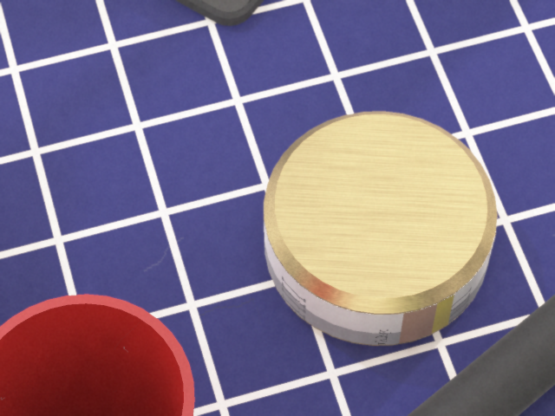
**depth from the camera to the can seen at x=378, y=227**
21.0 inches

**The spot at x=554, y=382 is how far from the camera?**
20.7 inches

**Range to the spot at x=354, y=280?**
20.6 inches

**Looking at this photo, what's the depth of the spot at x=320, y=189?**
21.3 inches

